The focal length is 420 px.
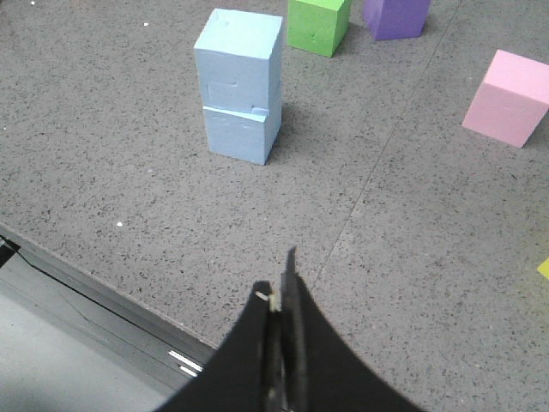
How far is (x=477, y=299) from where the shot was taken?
342mm

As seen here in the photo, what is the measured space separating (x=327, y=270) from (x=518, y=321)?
151 mm

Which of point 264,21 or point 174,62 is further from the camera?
point 174,62

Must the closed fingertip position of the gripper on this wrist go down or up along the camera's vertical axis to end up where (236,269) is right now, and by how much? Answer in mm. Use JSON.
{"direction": "down", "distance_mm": 29}

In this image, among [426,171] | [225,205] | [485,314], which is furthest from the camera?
[426,171]

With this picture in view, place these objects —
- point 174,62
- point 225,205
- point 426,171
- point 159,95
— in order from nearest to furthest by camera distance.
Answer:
point 225,205, point 426,171, point 159,95, point 174,62

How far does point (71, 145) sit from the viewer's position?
43.0cm

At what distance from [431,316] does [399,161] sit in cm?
15.7

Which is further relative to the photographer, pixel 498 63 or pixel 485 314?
pixel 498 63

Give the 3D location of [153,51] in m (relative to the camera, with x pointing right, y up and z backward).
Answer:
(-0.144, 0.176, -0.520)

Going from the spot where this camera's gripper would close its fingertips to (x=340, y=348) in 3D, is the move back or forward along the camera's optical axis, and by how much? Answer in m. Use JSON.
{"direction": "back", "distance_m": 0.037}

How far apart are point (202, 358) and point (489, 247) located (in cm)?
26.4

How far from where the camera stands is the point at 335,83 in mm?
491

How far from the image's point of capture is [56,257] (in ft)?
1.18

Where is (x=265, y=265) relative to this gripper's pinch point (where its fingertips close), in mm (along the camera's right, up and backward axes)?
(-8, -27, -240)

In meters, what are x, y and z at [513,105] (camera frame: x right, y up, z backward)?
(0.231, 0.087, -0.407)

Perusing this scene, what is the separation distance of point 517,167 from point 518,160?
11 millimetres

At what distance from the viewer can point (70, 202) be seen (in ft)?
1.28

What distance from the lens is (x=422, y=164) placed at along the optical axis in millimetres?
423

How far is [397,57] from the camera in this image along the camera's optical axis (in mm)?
520

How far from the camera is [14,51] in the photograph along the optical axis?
51.4cm

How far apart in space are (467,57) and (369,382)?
1.783 feet

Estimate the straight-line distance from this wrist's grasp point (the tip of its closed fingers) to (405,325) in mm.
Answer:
244

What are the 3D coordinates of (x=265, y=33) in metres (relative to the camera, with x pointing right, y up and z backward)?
(-0.005, 0.133, -0.345)

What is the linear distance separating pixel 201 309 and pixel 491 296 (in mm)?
233

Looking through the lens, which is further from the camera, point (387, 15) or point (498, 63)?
point (387, 15)

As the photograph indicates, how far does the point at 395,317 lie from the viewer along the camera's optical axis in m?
0.33
